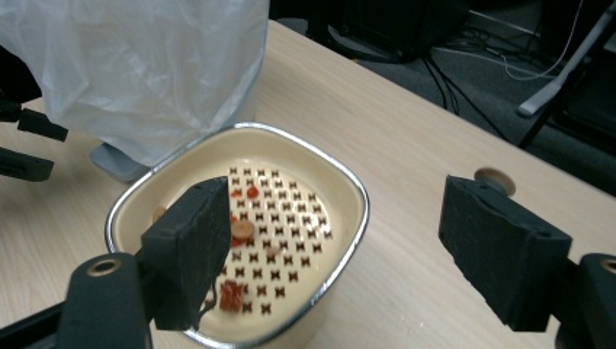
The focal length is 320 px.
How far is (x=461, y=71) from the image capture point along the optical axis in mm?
1722

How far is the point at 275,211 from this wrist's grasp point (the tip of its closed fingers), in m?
0.122

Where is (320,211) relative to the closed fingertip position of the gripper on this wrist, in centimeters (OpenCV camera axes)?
(0.1, 2.1, 11.8)

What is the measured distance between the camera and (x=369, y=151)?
419 mm

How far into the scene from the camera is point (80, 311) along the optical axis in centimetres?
5.0

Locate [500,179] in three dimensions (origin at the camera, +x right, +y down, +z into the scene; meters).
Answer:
(0.245, 0.007, 0.399)

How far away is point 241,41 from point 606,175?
1.612 m

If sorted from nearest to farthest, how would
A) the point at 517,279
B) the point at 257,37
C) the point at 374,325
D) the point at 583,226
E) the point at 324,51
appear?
the point at 517,279, the point at 374,325, the point at 257,37, the point at 583,226, the point at 324,51

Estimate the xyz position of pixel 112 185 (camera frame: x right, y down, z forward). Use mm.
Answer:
(-228, 13, 367)

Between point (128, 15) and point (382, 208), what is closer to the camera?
point (128, 15)

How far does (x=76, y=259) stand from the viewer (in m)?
0.307

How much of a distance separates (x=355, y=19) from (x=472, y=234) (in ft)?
6.224

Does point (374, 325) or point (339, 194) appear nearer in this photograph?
point (339, 194)

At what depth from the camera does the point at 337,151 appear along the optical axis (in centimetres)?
41.6

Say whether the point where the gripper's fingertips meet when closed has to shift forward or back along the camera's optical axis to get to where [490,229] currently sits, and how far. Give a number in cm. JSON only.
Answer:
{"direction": "back", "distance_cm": 3.7}

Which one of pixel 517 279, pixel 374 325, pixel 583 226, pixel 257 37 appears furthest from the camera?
pixel 583 226

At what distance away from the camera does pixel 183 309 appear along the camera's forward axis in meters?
0.068

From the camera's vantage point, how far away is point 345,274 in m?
0.307

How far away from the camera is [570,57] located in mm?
1718

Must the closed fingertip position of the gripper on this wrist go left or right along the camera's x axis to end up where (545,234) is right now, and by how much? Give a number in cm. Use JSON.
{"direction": "right", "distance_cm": 4.0}

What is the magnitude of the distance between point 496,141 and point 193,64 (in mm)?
404

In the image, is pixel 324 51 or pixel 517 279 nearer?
pixel 517 279

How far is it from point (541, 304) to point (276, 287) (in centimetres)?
14.9

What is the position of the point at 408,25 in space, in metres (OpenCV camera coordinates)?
(0.521, -0.764, 1.616)

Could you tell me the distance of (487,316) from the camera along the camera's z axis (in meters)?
0.285

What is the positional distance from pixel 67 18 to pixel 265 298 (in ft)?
0.744

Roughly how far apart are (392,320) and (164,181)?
224 mm
